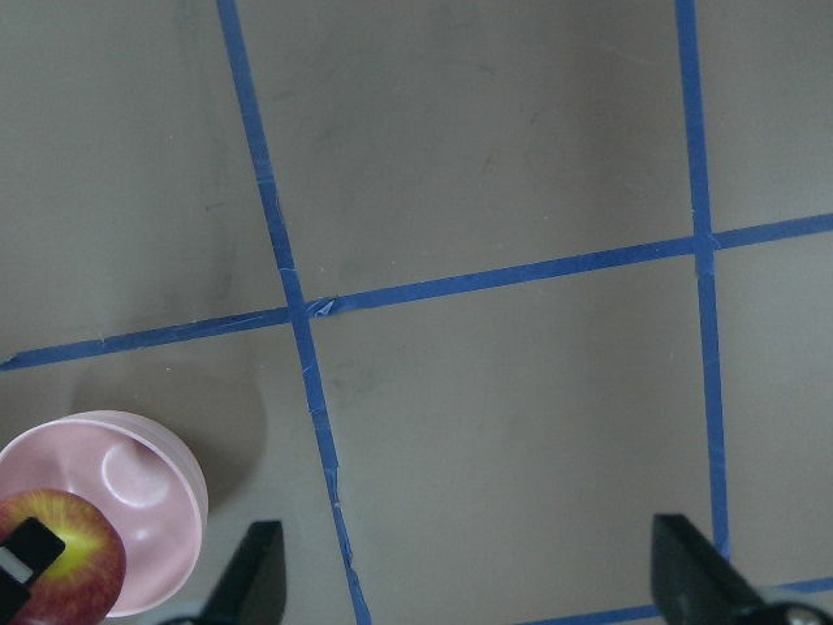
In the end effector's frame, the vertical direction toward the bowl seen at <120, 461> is down.
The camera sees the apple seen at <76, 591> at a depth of 0.282m.
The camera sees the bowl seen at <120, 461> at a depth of 0.376m.
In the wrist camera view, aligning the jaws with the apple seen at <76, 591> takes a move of 0.174m left and 0.085m down.
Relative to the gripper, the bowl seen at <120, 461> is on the left.
